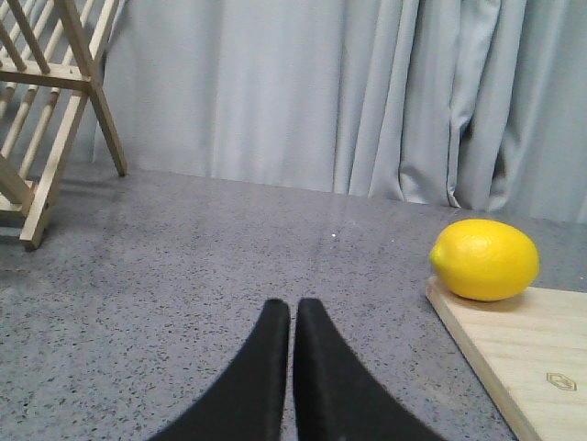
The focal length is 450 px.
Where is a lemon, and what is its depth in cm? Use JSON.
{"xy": [485, 260], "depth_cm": 34.2}
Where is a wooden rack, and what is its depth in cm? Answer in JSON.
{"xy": [50, 102], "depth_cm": 48.4}
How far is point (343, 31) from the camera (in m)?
0.681
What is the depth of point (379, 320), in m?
0.359
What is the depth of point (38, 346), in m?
0.280
